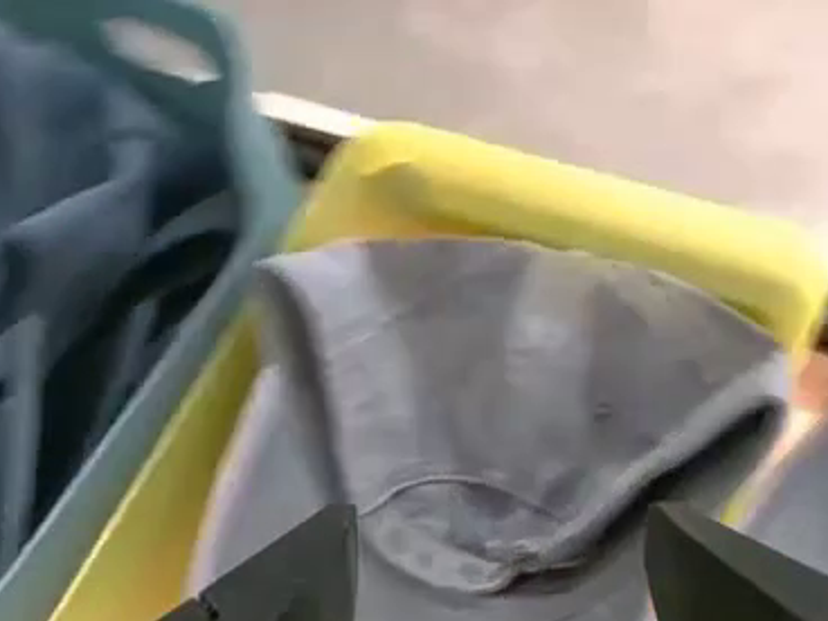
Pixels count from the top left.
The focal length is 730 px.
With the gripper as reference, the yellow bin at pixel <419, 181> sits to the left.
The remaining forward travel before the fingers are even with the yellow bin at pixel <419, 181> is 225mm.
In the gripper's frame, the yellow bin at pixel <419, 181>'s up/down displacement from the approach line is 37mm up.
